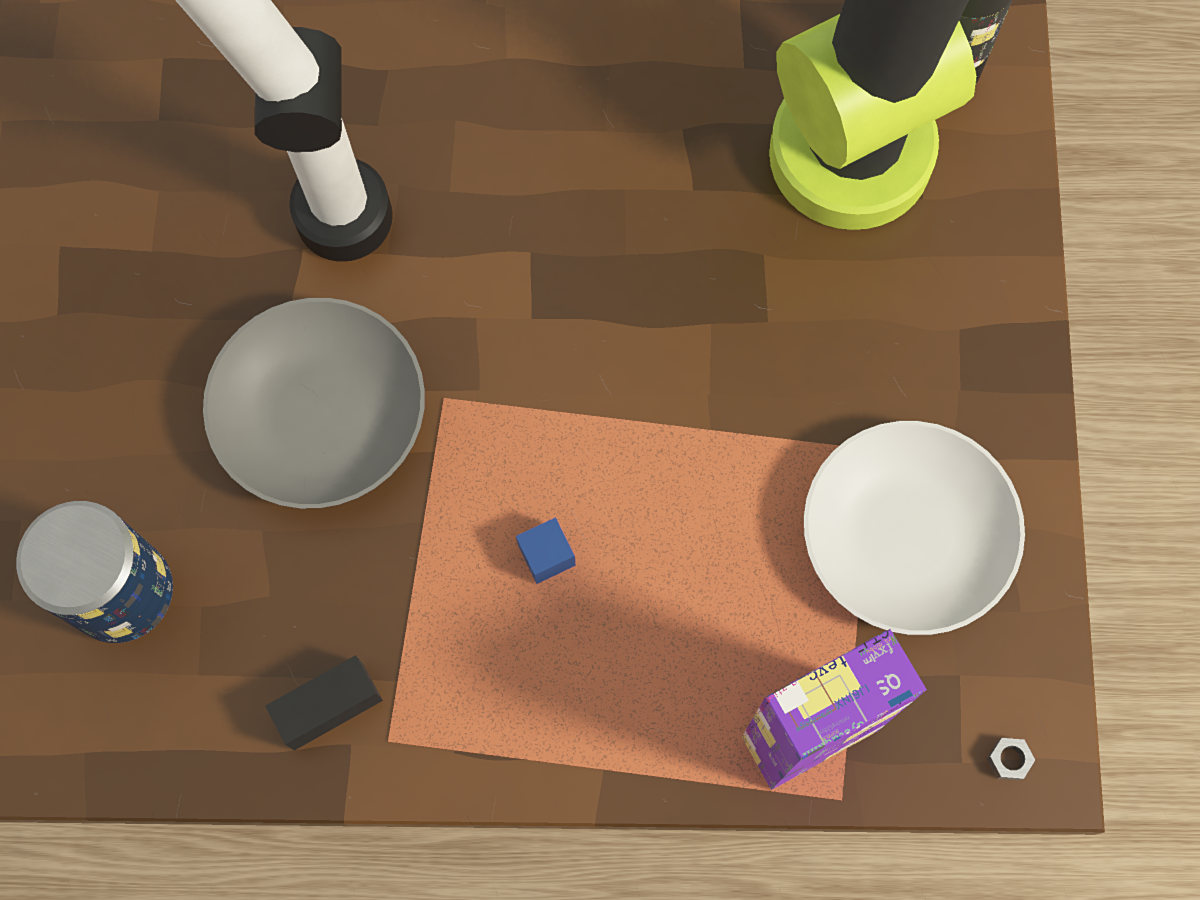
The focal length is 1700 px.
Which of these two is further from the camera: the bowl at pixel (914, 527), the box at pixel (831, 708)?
bowl
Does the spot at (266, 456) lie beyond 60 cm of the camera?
yes
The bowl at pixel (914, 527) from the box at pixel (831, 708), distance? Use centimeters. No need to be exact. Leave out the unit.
25
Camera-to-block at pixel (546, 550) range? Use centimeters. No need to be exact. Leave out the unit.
115
